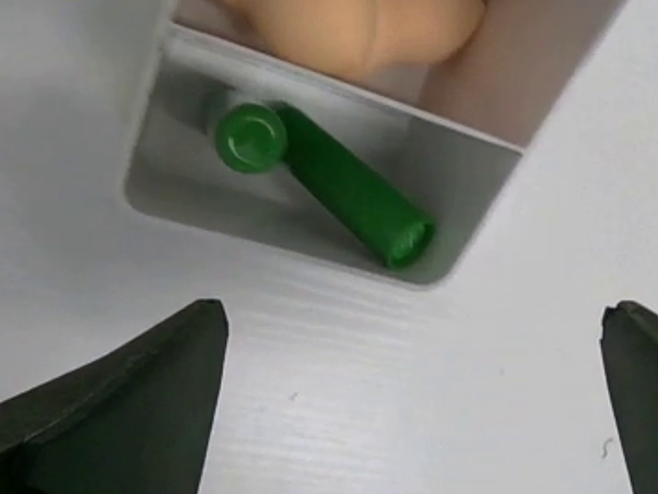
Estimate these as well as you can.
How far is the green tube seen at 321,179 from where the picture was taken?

Somewhere near 22.6 centimetres.

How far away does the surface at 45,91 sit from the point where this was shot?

Roughly 24.0 centimetres from the viewpoint.

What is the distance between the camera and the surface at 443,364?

About 29.6 centimetres from the camera.

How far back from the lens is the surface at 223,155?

The camera is 18.9 centimetres from the surface at 223,155.

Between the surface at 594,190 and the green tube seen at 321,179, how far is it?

Looks like 12.9 centimetres.

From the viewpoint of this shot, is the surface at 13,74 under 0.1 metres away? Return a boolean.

False

